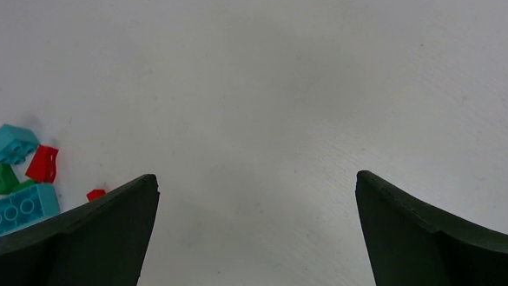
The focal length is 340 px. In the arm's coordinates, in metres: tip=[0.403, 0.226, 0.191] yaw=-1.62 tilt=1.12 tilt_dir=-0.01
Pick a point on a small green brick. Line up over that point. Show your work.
Small green brick: at (3, 180)
Going straight down, the gripper lands at: (278, 201)
Offset right in the image ≈ -0.258 m
Offset up in the image ≈ 0.022 m
Image right, in the arm's axes = (cos(yaw), sin(yaw)) = (cos(-1.62), sin(-1.62)) = (-0.049, -0.999)
Image up, in the arm's axes = (-sin(yaw), cos(yaw)) = (0.999, -0.049)
Move = offset right × image right + offset up × image up = -0.258 × (-0.049, -0.999) + 0.022 × (0.999, -0.049) = (0.035, 0.257) m
Target = tip + move = (0.403, 0.226) + (0.035, 0.257) = (0.438, 0.483) m
Length of the move = √(0.035² + 0.257²) = 0.259 m
Lined up before the move (within 0.02 m)? 0.259 ≥ 0.02, so no
